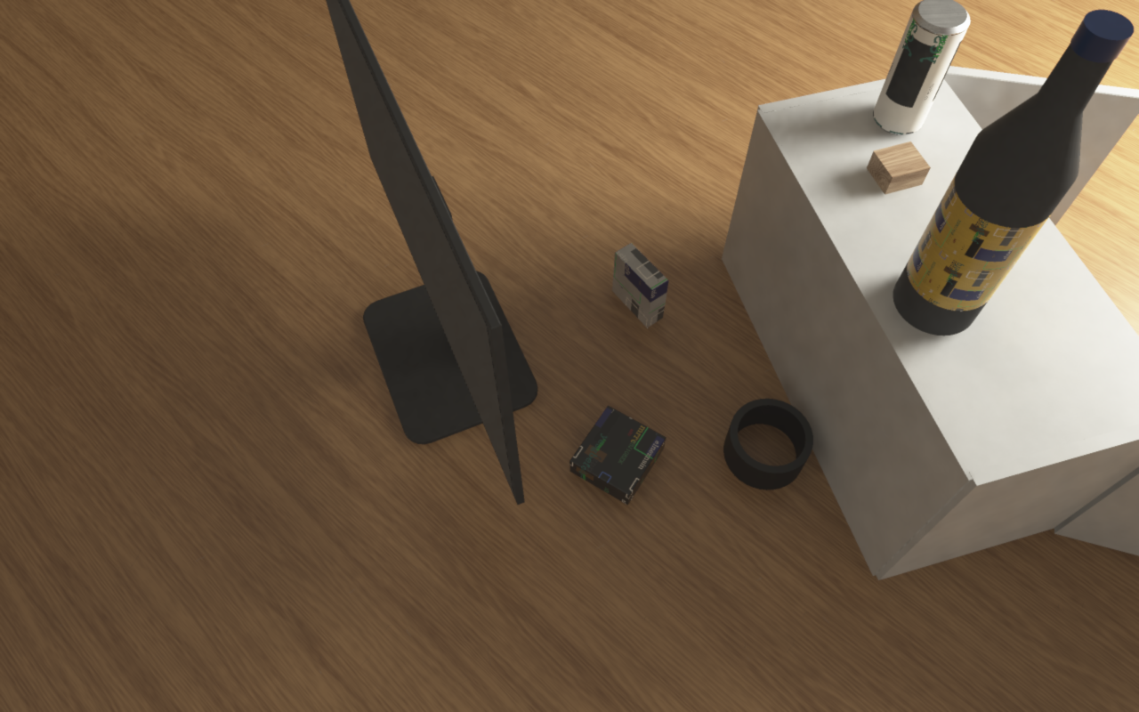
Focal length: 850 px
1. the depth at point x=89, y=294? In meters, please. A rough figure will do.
1.12 metres.
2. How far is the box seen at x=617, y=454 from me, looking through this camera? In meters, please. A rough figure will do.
0.96 metres.
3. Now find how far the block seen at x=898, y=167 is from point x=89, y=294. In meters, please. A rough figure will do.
1.01 metres.
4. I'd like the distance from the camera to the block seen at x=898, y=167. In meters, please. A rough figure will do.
0.84 metres.
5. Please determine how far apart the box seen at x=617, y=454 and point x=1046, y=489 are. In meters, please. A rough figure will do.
0.42 metres.
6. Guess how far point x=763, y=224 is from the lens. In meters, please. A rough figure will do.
0.98 metres.
